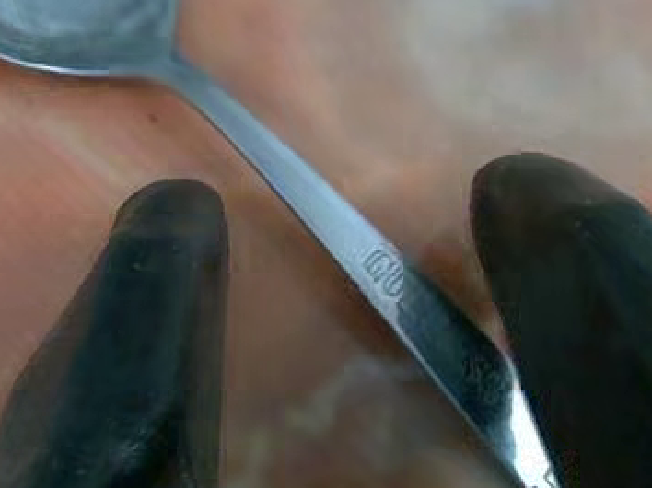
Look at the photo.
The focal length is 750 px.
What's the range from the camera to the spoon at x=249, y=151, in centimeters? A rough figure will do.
It's 11 cm away.
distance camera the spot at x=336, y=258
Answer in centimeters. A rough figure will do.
I'd say 11 cm.
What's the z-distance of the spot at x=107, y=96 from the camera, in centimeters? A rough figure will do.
About 11 cm from the camera.
